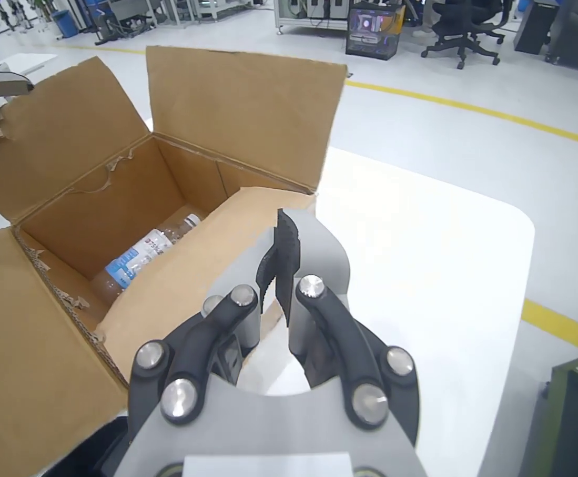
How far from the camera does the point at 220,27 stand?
11.614ft

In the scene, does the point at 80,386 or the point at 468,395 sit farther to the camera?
the point at 468,395

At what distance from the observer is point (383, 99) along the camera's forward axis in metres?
1.854

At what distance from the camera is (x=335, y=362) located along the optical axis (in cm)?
6.9

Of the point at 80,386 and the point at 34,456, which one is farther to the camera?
the point at 80,386

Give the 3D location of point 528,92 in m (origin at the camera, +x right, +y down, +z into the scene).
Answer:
(1.828, -1.103, 1.781)

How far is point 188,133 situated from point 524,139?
198.8 cm

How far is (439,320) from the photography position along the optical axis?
335 mm

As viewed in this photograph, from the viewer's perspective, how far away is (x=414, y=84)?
1.948 metres

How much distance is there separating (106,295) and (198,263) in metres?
0.189

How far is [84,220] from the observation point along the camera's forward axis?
0.353 metres

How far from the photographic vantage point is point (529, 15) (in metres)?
2.064

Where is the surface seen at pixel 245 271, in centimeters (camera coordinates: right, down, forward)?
(-1.8, 1.3, 9.8)

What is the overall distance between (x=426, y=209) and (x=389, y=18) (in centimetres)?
257.5

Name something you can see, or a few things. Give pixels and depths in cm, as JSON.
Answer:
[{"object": "box", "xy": [237, 108], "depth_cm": 28.2}]

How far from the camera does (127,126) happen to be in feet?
1.186

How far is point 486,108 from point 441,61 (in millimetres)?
853

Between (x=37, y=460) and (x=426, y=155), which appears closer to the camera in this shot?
(x=37, y=460)
